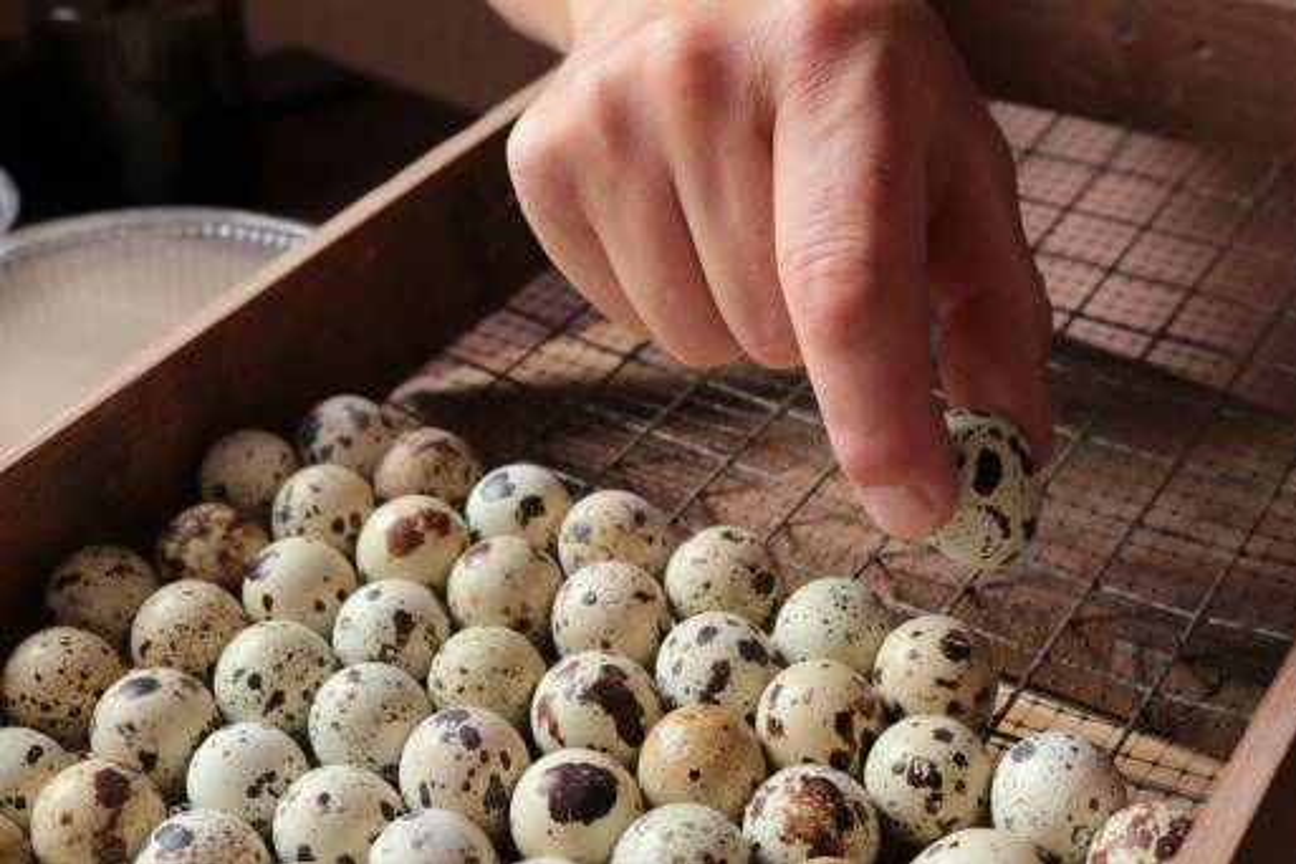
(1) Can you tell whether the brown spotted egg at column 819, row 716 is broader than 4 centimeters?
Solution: Nope
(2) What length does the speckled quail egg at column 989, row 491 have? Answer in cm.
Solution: Best guess, 3.1 centimeters.
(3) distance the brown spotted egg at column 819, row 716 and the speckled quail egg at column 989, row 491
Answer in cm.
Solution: It comes to 5.7 centimeters.
